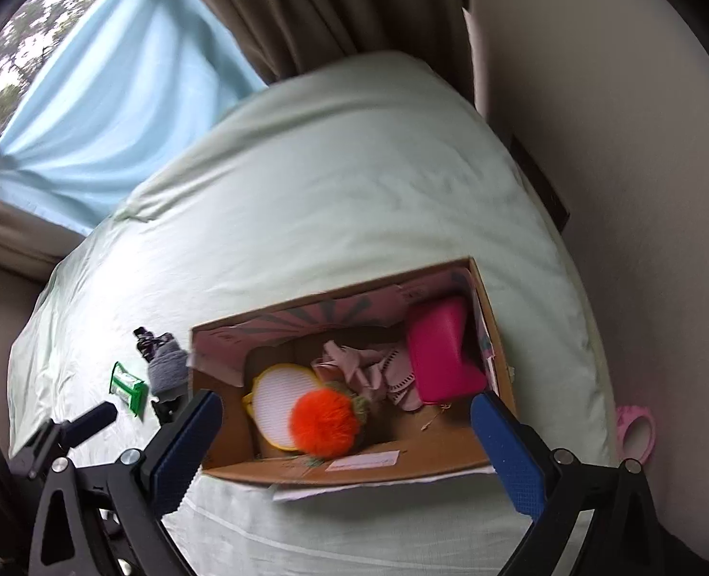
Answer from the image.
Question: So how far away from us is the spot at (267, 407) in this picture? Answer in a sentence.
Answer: I'd estimate 13.1 in.

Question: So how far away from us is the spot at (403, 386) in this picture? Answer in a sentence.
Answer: I'd estimate 11.5 in.

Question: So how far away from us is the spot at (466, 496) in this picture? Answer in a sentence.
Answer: I'd estimate 9.4 in.

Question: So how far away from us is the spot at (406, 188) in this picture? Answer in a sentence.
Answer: I'd estimate 15.4 in.

